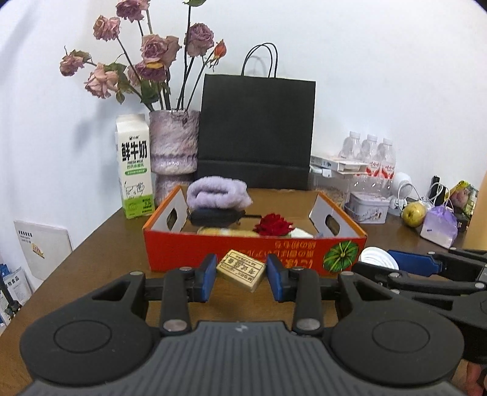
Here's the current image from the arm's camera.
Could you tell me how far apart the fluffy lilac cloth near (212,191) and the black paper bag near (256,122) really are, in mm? 229 mm
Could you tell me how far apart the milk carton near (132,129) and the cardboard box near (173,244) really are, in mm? 287 mm
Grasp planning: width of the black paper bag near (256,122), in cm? 24.7 cm
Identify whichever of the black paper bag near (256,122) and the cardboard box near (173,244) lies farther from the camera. the black paper bag
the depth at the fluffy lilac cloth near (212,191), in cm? 32.2 cm
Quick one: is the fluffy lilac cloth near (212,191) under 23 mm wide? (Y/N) N
